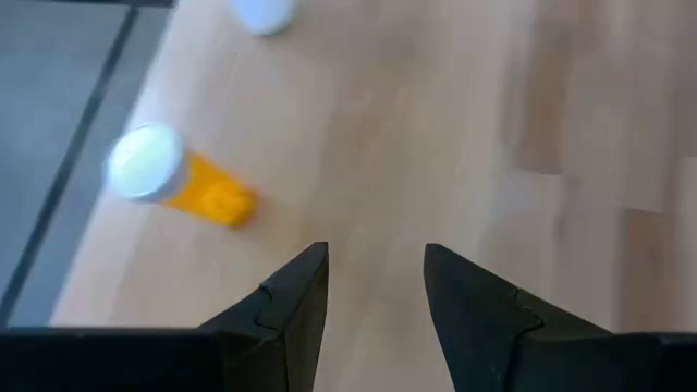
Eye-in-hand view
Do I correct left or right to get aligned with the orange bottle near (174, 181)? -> For the orange bottle near (174, 181), it's left.
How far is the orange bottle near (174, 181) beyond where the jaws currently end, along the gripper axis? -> Roughly 0.4 in.
